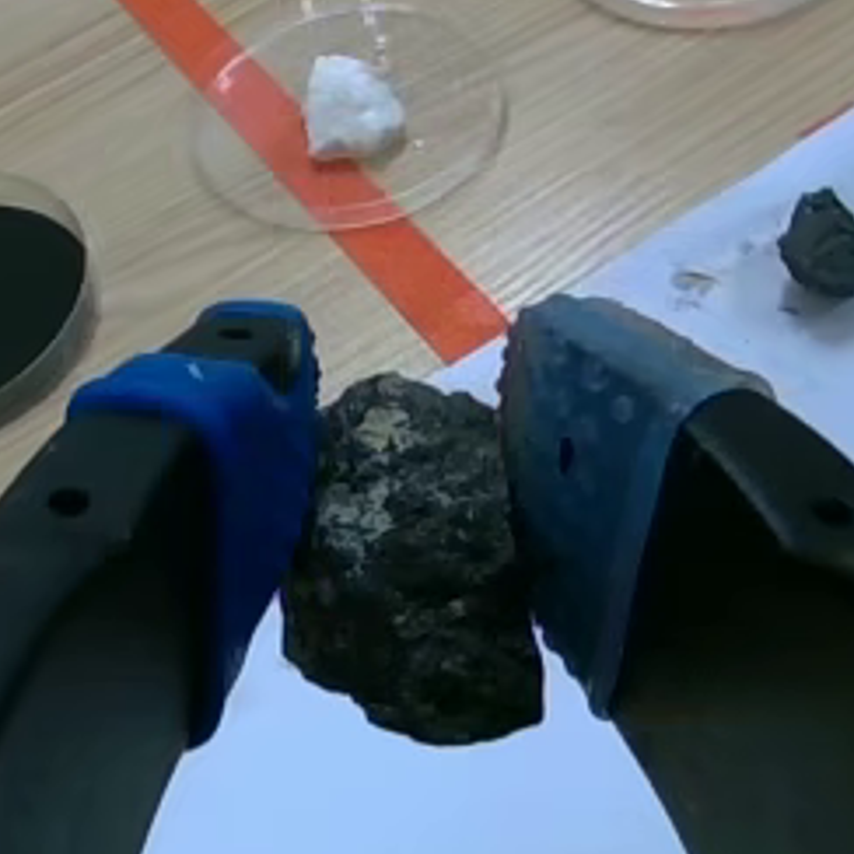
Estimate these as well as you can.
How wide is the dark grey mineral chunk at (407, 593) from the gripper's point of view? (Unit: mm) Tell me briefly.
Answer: The dark grey mineral chunk at (407, 593) has a width of 21mm.
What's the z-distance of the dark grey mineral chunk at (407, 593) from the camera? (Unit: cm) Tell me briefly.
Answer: The dark grey mineral chunk at (407, 593) has a depth from the camera of 13.4cm.
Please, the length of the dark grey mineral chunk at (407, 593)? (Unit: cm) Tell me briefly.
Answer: A ruler laid along the dark grey mineral chunk at (407, 593) would read about 3.7cm.
